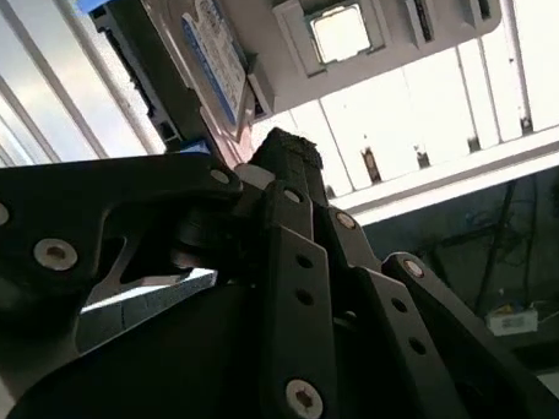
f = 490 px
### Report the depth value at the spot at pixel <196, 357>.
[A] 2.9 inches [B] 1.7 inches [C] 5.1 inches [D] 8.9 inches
[A] 2.9 inches

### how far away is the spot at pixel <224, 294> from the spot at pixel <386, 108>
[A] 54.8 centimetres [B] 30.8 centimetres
[B] 30.8 centimetres

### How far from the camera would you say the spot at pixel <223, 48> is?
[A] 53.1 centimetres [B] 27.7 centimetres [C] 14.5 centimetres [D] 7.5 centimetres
[B] 27.7 centimetres

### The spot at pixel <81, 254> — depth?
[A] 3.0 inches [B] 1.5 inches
[A] 3.0 inches

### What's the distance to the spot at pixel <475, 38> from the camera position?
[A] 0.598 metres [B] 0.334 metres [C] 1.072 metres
[B] 0.334 metres

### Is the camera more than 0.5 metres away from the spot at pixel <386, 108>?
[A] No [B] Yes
[A] No

